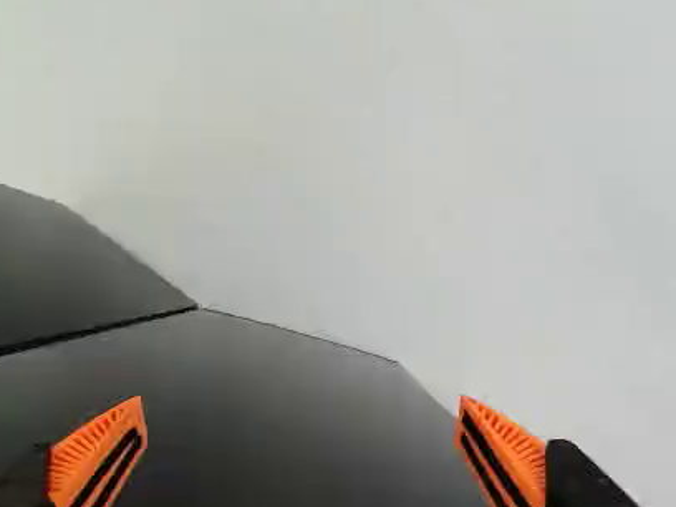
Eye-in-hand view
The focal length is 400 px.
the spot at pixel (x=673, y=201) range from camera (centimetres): 95.8
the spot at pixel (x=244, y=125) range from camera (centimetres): 91.4
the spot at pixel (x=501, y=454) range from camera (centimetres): 13.8
